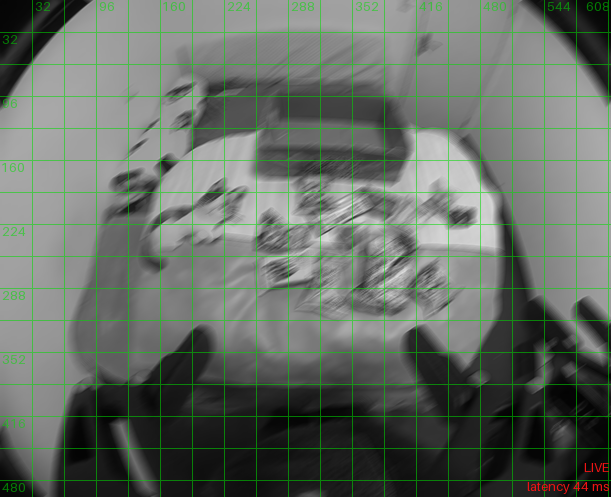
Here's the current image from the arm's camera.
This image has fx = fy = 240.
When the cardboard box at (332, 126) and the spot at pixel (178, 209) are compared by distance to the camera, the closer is the spot at pixel (178, 209).
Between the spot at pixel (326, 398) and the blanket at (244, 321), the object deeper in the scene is the spot at pixel (326, 398).
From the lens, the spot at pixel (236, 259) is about 48.5 centimeters away.
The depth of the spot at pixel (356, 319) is 45.5 centimeters.
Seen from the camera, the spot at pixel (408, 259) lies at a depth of 46.6 centimeters.
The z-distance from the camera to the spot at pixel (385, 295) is 44.9 centimeters.
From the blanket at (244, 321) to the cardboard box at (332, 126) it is 59.1 centimeters.
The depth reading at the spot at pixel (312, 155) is 46.9 centimeters.
